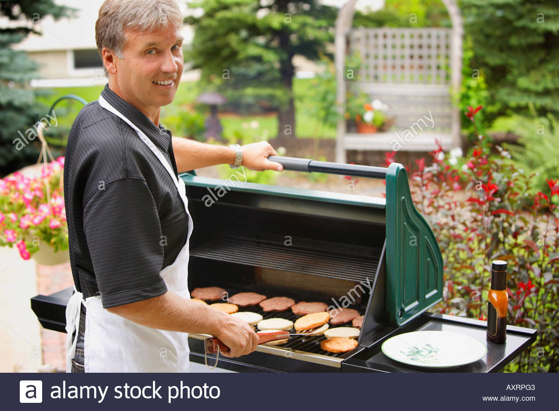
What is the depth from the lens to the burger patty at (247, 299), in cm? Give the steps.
Edges: (228, 301), (266, 297)
True size across the line of sight ≈ 16.4 cm
Apparent size = sqrt((266 - 228)^2 + (301 - 297)^2) = 38 px
Focal length ≈ 600 px
Distance = focal length * true size / apparent size = 600 * 16.4 / 38 = 258.9 cm
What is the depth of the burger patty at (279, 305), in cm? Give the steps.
Edges: (259, 304), (294, 304)
True size across the line of sight ≈ 14.9 cm
Apparent size = 294 - 259 = 35 px
Distance = focal length * true size / apparent size = 600 * 14.9 / 35 = 255.4 cm
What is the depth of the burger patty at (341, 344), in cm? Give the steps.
Edges: (320, 345), (357, 345)
True size across the line of sight ≈ 13.1 cm
Apparent size = 357 - 320 = 37 px
Distance = focal length * true size / apparent size = 600 * 13.1 / 37 = 212.4 cm
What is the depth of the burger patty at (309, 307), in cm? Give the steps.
Edges: (291, 308), (328, 308)
True size across the line of sight ≈ 15.1 cm
Apparent size = 328 - 291 = 37 px
Distance = focal length * true size / apparent size = 600 * 15.1 / 37 = 244.9 cm
